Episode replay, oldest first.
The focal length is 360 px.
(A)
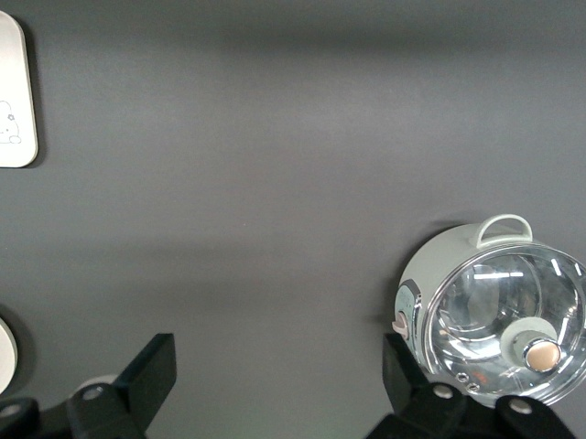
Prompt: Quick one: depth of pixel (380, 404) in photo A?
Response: 64.0 centimeters

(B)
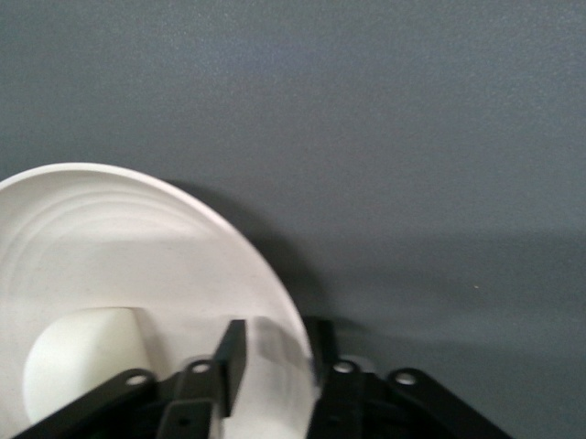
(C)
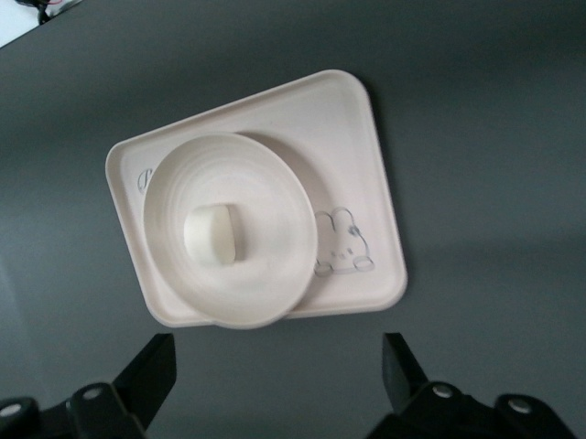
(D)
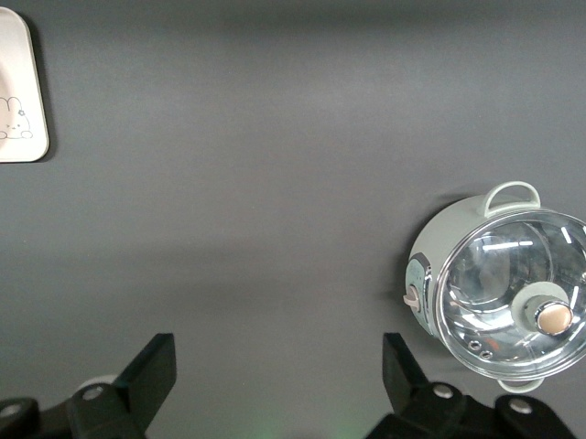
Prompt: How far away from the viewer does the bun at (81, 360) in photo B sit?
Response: 13.3 centimeters

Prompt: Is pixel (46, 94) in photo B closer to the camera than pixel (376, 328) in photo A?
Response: yes

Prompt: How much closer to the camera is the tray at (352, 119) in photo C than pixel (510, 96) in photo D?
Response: 23.8 centimeters

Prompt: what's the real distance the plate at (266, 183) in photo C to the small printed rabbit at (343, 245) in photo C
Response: 9.5 centimeters

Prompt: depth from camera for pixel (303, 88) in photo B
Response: 14.8 centimeters

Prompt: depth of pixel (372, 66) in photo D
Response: 53.6 centimeters

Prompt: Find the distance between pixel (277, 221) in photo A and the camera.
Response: 57.3 centimeters

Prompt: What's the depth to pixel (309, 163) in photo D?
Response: 56.7 centimeters

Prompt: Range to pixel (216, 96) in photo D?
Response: 54.6 centimeters

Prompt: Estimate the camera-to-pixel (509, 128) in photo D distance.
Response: 55.3 centimeters

